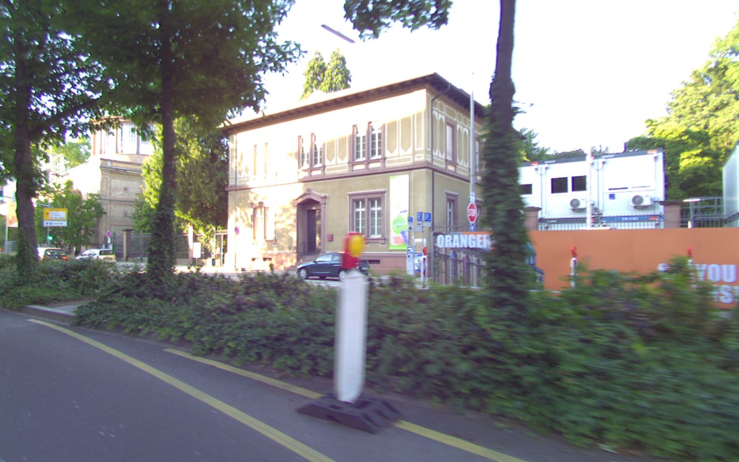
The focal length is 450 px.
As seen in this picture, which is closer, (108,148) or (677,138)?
(677,138)

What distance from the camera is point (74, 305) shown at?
9981mm

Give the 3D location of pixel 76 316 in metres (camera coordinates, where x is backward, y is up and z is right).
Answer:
(-8.06, -1.54, -5.41)

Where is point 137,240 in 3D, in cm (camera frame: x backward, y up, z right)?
(-4404, -92, -2323)

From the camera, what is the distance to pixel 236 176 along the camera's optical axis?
109 ft

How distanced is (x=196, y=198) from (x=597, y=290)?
1251 inches

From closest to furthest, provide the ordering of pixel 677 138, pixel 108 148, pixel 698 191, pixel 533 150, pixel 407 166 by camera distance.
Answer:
pixel 407 166 → pixel 677 138 → pixel 698 191 → pixel 108 148 → pixel 533 150

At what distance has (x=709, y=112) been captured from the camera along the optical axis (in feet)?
111

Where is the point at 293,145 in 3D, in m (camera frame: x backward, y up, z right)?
(-29.91, 5.56, -5.08)

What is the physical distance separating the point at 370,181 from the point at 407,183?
8.15 ft

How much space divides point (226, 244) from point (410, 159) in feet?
60.3

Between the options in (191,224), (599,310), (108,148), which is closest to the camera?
(599,310)

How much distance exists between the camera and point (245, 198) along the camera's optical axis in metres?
32.5

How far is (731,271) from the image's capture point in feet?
37.8

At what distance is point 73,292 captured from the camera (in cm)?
1056

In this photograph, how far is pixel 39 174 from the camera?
1117cm

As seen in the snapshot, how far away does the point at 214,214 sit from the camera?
34.9 meters

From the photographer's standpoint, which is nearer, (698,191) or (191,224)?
(698,191)

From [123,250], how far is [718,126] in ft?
164

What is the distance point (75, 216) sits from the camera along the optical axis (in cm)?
4451

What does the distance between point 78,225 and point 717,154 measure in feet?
171

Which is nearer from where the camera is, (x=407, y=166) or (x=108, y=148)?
(x=407, y=166)

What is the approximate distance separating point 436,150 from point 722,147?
21.1 meters
